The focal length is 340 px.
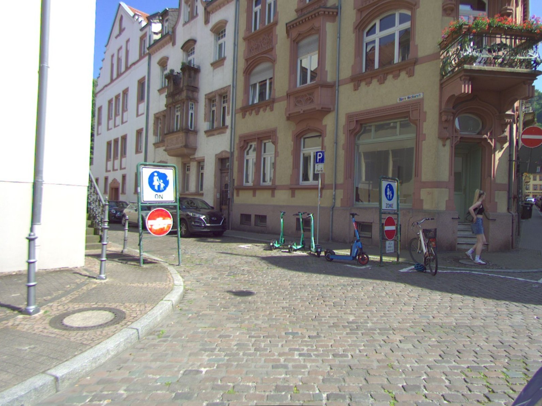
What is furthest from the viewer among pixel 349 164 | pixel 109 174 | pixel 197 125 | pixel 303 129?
pixel 109 174

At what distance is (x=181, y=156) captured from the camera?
2062 centimetres

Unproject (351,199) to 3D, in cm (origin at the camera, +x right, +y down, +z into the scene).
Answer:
(286, -12, 1188)

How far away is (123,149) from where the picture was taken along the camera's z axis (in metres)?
29.2

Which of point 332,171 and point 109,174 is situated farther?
point 109,174

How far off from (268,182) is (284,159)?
60.8 inches

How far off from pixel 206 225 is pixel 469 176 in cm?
958

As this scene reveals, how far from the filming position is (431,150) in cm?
979

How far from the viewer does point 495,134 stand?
9657 millimetres

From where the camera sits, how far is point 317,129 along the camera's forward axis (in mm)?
13082

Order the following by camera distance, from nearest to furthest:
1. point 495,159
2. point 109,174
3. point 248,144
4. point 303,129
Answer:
point 495,159
point 303,129
point 248,144
point 109,174

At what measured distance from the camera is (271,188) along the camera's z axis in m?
14.7

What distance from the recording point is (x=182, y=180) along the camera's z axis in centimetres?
2090

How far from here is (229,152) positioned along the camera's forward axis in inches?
672

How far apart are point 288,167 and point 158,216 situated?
754 centimetres

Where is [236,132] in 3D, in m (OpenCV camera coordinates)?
(-1.70, -3.37, 16.78)

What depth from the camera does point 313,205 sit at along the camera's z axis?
13.0 m

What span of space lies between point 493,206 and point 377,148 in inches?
205

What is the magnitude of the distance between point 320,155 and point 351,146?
1.49m

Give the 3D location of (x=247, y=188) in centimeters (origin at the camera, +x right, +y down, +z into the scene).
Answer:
(-110, -67, 1588)

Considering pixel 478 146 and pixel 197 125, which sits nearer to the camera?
pixel 478 146

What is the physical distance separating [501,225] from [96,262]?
10665mm

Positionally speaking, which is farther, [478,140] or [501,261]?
[478,140]
